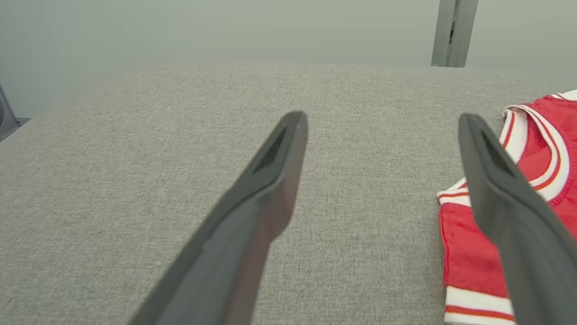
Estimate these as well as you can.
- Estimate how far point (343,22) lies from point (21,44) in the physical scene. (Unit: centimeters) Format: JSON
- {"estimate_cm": 69.7}
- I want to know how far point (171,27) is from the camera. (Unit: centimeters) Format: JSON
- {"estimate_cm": 80.2}
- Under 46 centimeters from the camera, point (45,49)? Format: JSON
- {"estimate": false}
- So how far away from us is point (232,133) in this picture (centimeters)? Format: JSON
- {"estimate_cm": 35.3}
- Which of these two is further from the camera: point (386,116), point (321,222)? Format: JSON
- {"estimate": "point (386,116)"}
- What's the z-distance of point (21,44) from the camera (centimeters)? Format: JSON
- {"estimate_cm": 88.4}
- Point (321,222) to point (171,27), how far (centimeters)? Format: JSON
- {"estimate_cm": 68.0}
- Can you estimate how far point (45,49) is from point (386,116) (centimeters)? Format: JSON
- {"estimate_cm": 83.7}
